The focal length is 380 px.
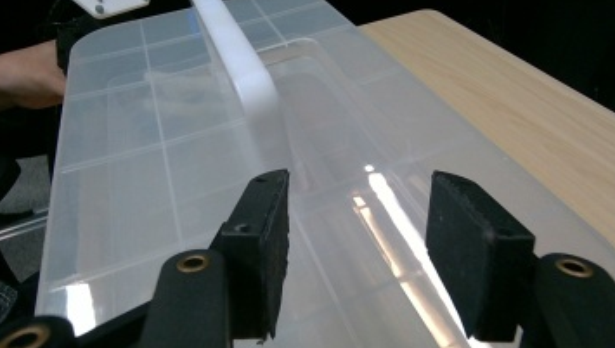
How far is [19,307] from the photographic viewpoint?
37.8 cm

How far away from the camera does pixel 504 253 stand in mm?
69

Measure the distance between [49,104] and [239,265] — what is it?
0.46m

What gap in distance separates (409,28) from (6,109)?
22.18 inches

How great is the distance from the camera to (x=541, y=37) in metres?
1.30

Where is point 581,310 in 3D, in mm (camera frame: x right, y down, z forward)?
(42, 21, 55)

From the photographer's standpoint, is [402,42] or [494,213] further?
[402,42]

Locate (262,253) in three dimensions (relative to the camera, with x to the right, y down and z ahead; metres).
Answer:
(-0.008, 0.015, 0.071)

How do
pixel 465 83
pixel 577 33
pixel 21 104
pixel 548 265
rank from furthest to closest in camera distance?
pixel 577 33 > pixel 465 83 > pixel 21 104 > pixel 548 265

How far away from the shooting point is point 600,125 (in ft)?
1.36

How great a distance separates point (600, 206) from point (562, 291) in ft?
1.19

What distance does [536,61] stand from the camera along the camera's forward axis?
53.26 inches

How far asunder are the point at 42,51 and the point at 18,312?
26.1cm

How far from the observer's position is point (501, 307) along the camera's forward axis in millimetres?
72

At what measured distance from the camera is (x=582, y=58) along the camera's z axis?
47.39 inches

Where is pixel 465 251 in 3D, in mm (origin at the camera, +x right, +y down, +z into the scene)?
(34, 17, 80)

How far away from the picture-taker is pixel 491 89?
1.583ft

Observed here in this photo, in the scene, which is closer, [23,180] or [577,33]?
[577,33]

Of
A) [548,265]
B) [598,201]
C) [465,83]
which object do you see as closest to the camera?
[548,265]

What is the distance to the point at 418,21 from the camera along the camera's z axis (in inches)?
25.16

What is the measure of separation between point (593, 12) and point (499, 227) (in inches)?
56.98

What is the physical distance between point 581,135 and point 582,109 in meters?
0.05

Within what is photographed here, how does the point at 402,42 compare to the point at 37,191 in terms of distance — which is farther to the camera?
the point at 37,191
